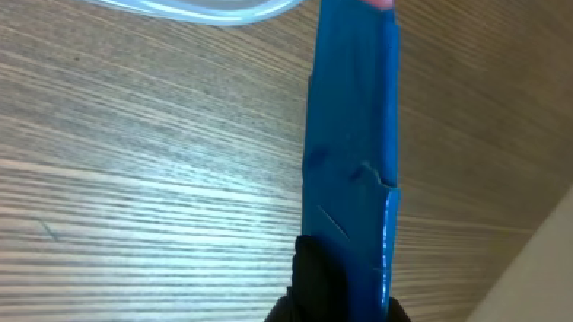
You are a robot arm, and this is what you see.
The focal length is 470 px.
From where the camera is, is the surface at (255,143) the more distant one compared to the surface at (94,128)?
Yes.

Which is the closer of the two, the surface at (250,203) or the surface at (194,131)?
the surface at (194,131)

i need the depth for the surface at (234,31)
22cm, roughly.

What margin of depth does the surface at (516,271) have over the surface at (531,67)?
Close to 16cm.

